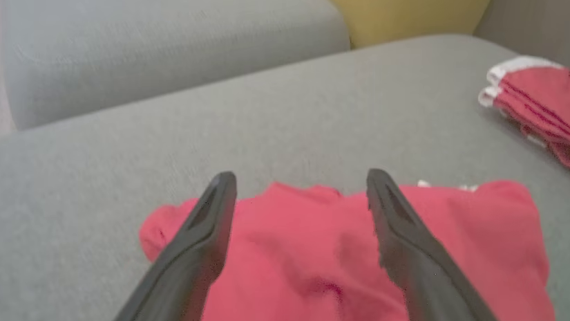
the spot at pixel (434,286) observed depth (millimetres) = 64
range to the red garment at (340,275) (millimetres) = 110
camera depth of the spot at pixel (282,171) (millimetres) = 267
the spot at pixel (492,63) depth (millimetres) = 482
